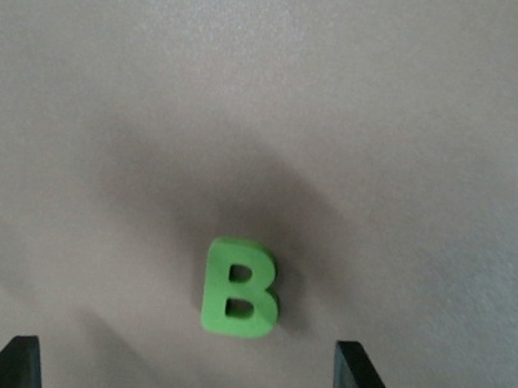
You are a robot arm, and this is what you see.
Q: Set the gripper width for the green letter seen at (x=239, y=308): how wide is it?
(a) 4 centimetres
(b) 2 centimetres
A: b
Q: how long the green letter seen at (x=239, y=308) in real life
(a) 2 centimetres
(b) 3 centimetres
A: b
Q: Depth reading at the green letter seen at (x=239, y=308)?
(a) 17 centimetres
(b) 6 centimetres
(c) 10 centimetres
(d) 3 centimetres
A: a
